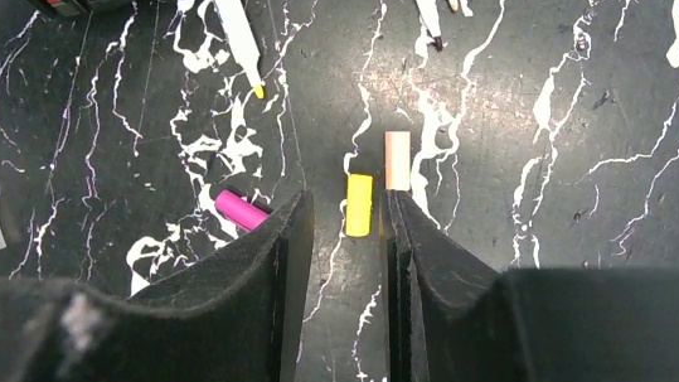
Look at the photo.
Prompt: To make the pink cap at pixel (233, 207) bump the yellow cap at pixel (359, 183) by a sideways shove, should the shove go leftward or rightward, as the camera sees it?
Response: rightward

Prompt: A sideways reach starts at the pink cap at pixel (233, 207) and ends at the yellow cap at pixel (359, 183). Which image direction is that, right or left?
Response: right

